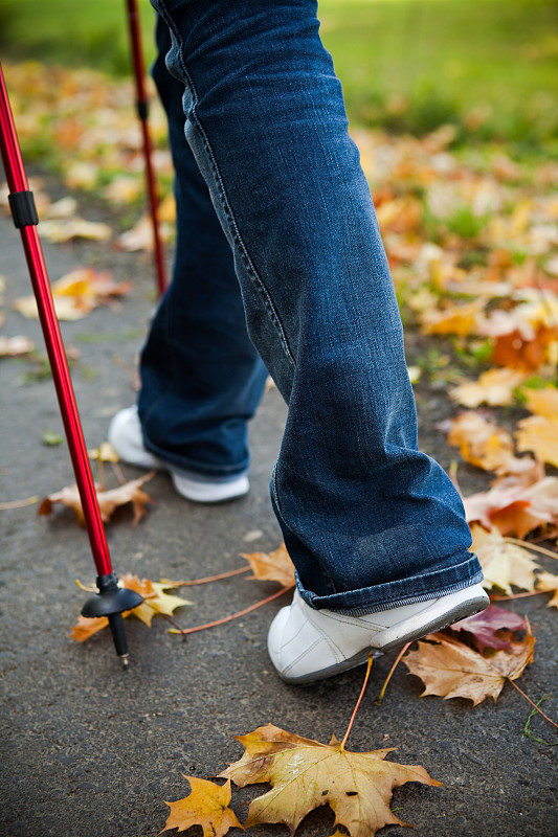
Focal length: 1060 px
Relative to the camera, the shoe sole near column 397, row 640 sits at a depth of 98.6 centimetres.
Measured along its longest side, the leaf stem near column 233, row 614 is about 14.6 centimetres.
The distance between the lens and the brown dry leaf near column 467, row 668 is 106.6 centimetres.
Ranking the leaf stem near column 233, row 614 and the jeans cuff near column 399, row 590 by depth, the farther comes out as the leaf stem.
